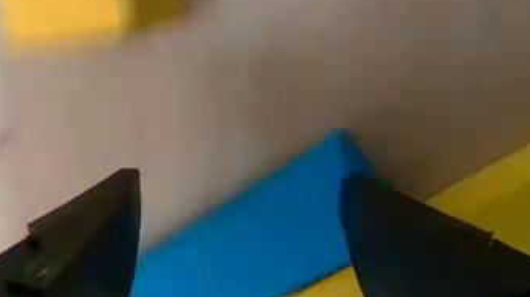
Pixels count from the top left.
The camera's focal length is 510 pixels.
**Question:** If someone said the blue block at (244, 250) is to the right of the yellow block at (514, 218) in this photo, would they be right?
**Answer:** no

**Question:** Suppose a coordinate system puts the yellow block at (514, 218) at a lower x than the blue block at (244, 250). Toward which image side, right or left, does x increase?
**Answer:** left

